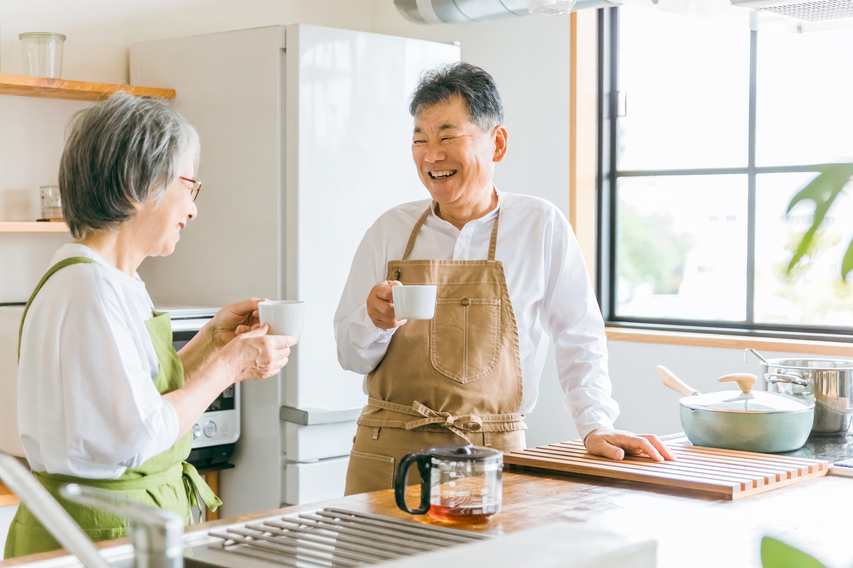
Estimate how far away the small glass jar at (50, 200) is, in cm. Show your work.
Edge pixels: (49, 185), (51, 220)
Real size ≈ 12.0 cm
Size in pixels = √((51 − 49)² + (220 − 185)²) = 35 px
Focal length ≈ 860 px
Distance from the camera = focal length × real size / size in pixels = 860 × 12.0 / 35 = 294.9 cm
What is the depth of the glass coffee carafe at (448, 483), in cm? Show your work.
Edge pixels: (395, 479), (501, 479)
Real size ≈ 15.0 cm
Size in pixels = 501 − 395 = 106 px
Distance from the camera = focal length × real size / size in pixels = 860 × 15.0 / 106 = 121.7 cm
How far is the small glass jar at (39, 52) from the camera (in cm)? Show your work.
Edge pixels: (18, 36), (65, 36)
Real size ≈ 15.7 cm
Size in pixels = 65 − 18 = 47 px
Distance from the camera = focal length × real size / size in pixels = 860 × 15.7 / 47 = 287.3 cm
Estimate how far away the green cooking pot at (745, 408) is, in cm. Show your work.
Edge pixels: (656, 367), (810, 432)
Real size ≈ 33.3 cm
Size in pixels = √((810 − 656)² + (432 − 367)²) = 167 px
Distance from the camera = focal length × real size / size in pixels = 860 × 33.3 / 167 = 171.5 cm
